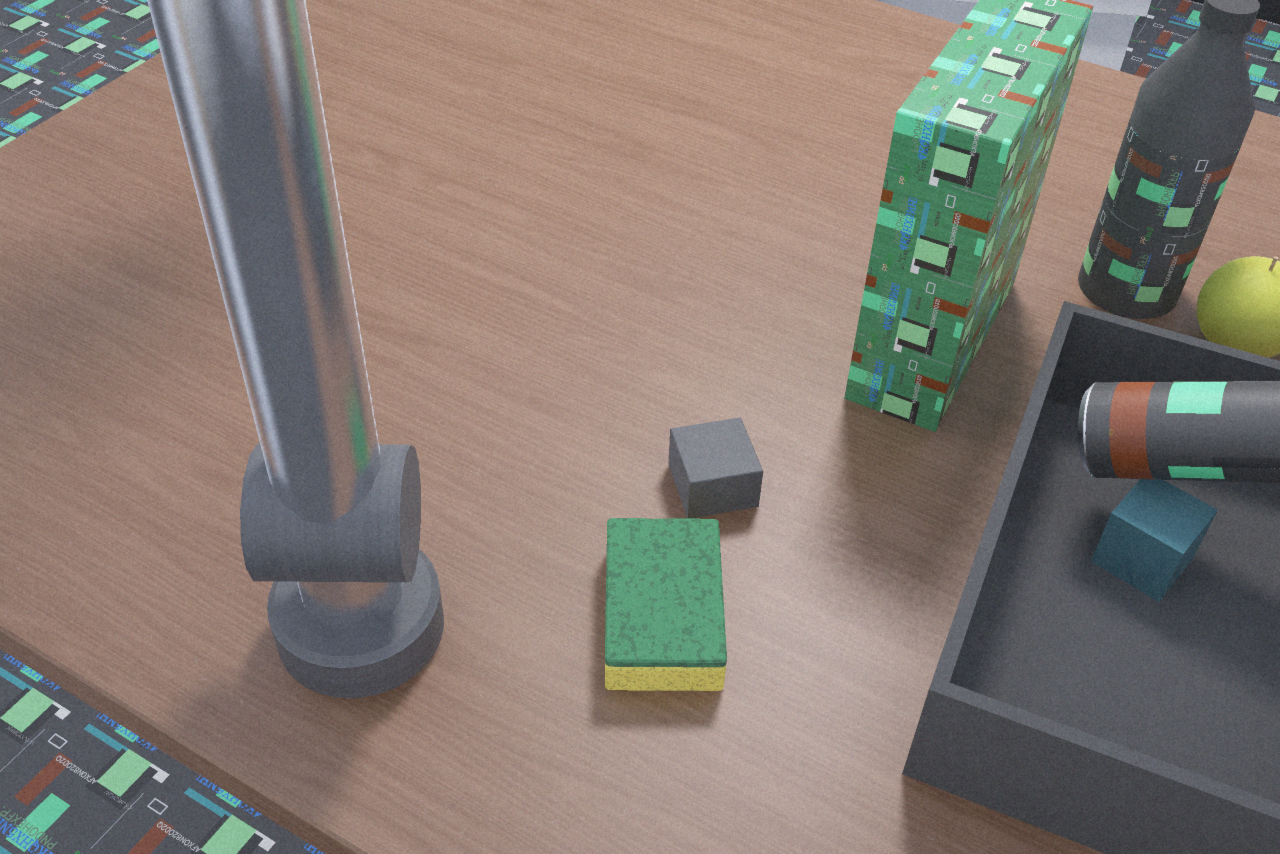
Say whether the bottle at 1172,168 sits closer to the lens than the cube at 1153,536 does. True or false?
False.
Give me the depth of the block at 715,467. [centimetres] Just the number.
74.7
Depth comparison between the point at 395,573 and the point at 1209,349: which is farther?
point at 1209,349
